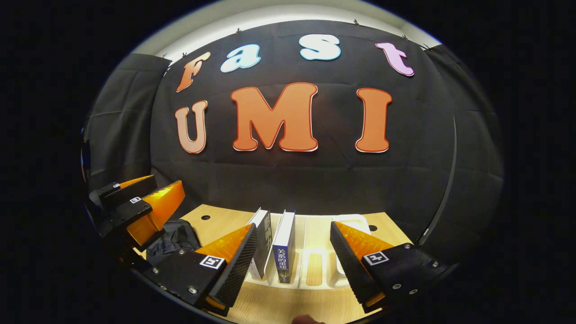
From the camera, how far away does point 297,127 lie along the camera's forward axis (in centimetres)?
53.7

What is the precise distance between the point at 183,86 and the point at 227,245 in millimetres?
959

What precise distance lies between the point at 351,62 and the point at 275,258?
0.799 m

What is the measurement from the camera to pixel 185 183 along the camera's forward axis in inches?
29.46

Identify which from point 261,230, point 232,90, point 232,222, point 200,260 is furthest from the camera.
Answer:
point 232,222

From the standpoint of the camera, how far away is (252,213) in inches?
28.88

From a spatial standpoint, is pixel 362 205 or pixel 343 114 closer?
pixel 343 114

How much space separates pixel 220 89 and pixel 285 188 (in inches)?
23.95

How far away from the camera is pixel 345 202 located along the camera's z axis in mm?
642

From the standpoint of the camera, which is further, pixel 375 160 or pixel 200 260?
pixel 375 160

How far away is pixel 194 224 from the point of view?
0.571 m

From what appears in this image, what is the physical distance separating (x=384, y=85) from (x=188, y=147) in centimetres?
102.9

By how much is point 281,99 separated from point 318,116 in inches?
6.45

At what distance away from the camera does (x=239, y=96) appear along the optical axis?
52.2 centimetres

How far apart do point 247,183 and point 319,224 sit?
0.405m

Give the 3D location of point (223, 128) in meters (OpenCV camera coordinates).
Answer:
(-0.295, -0.191, 0.584)

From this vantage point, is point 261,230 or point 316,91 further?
point 316,91

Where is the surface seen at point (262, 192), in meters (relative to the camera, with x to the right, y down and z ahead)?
(-0.130, 0.145, 0.679)

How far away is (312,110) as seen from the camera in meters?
0.511

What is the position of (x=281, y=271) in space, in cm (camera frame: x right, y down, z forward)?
(-1.7, 27.8, 25.0)

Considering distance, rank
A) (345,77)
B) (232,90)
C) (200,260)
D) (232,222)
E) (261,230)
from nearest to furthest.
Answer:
(200,260) → (261,230) → (345,77) → (232,90) → (232,222)

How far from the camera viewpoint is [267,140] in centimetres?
57.1

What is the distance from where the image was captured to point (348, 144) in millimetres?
539
